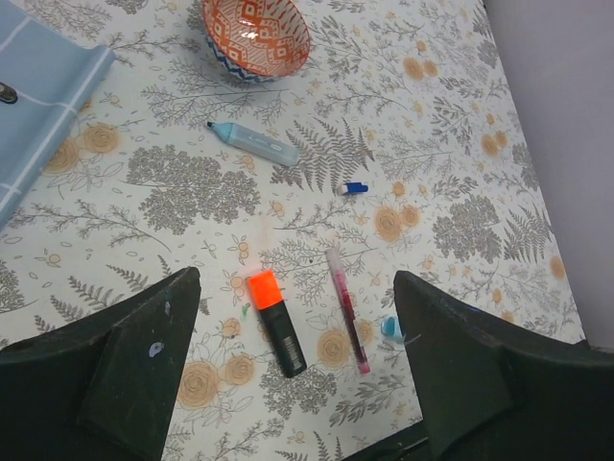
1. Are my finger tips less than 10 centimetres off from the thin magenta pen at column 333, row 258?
No.
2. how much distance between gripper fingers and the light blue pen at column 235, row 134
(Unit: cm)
I estimate 27.7 centimetres.
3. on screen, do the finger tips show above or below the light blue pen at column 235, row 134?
In the photo, the finger tips are below the light blue pen at column 235, row 134.
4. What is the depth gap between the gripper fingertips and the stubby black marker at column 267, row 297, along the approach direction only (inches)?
4.1 inches along the approach axis.
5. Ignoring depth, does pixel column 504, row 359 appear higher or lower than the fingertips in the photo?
Pixel column 504, row 359 is lower in the photo.
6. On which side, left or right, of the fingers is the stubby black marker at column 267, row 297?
For the stubby black marker at column 267, row 297, it's left.
